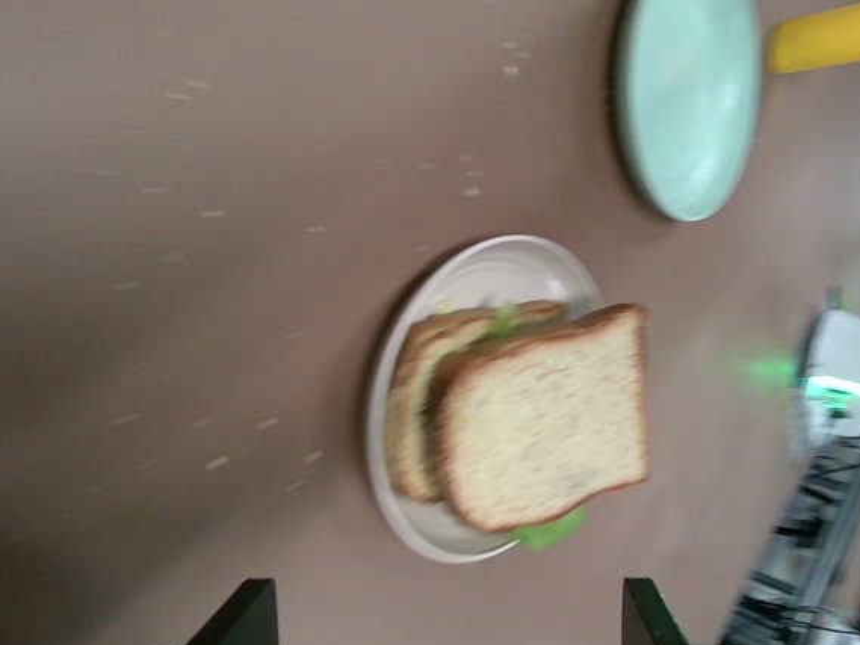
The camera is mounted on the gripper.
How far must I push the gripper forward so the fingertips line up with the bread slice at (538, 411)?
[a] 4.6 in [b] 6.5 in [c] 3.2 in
[b]

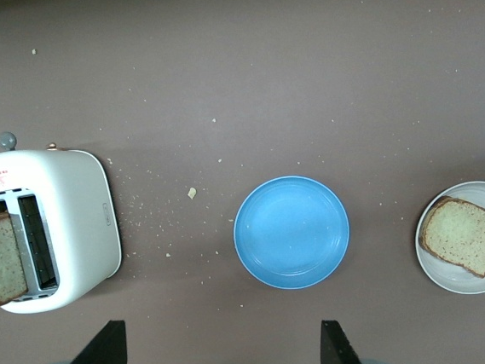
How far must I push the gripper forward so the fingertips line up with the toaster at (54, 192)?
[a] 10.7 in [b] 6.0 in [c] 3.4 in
[a]

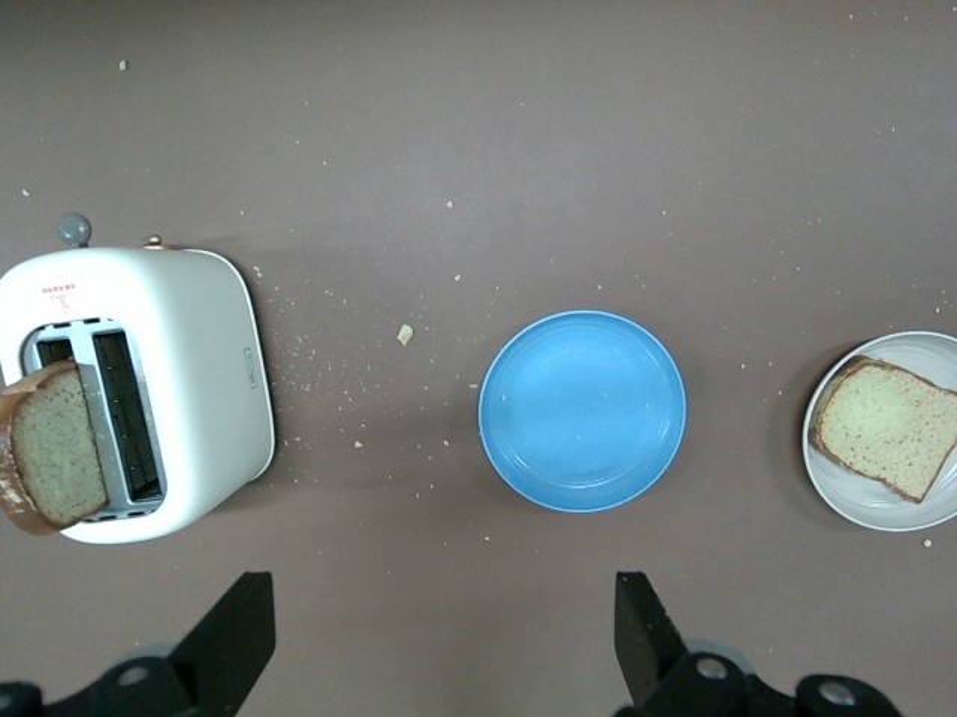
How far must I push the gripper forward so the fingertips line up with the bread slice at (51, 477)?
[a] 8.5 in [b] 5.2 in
[a]

